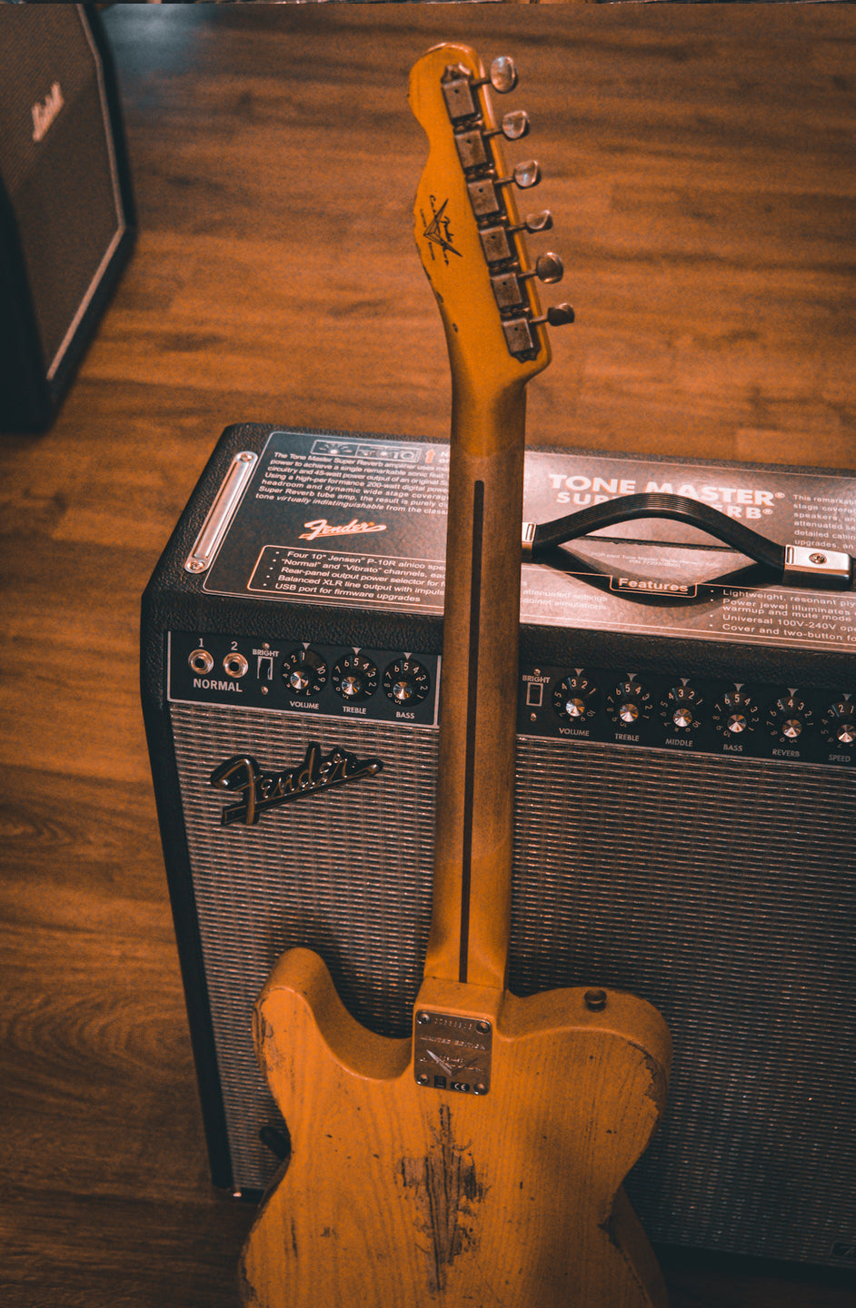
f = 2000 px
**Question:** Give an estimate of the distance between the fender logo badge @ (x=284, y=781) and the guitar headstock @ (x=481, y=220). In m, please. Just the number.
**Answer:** 0.48

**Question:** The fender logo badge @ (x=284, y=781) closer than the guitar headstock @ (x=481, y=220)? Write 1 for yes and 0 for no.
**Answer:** 0

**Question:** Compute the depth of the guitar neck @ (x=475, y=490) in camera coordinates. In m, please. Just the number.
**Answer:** 1.36

